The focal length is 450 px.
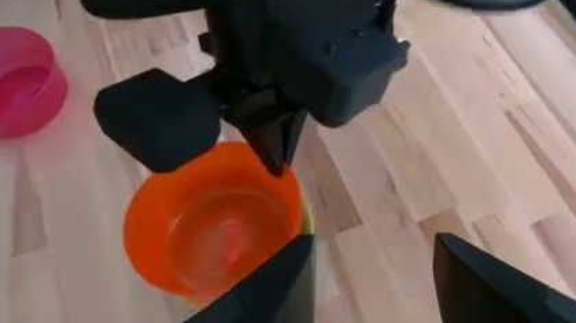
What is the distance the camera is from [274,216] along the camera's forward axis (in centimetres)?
36.4

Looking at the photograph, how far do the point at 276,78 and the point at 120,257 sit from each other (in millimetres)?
263

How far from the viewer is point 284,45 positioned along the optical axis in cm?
21.4

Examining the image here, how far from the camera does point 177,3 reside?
22.9 cm

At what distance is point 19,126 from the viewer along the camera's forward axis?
0.469 meters

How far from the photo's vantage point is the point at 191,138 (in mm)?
233

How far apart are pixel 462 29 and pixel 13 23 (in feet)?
1.715

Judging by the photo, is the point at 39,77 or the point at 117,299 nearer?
the point at 117,299

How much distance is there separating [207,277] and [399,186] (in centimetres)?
18.8

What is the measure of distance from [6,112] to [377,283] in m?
0.425

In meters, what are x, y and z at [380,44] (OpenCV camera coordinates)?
(0.045, -0.056, 0.213)

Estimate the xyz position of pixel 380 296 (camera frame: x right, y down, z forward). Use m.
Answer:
(0.079, 0.114, 0.367)

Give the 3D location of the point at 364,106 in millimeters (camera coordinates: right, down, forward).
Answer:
(38, -27, 219)

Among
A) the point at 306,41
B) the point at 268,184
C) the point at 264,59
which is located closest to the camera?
the point at 306,41

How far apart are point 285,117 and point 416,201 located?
182 mm

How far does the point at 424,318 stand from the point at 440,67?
261 mm

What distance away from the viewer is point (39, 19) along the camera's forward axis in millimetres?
563

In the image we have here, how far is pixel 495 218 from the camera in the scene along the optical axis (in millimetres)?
384

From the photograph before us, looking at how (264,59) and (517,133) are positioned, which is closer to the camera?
(264,59)

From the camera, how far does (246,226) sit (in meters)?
0.369

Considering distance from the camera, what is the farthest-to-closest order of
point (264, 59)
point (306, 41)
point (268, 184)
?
point (268, 184) → point (264, 59) → point (306, 41)

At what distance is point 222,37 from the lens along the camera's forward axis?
240 millimetres
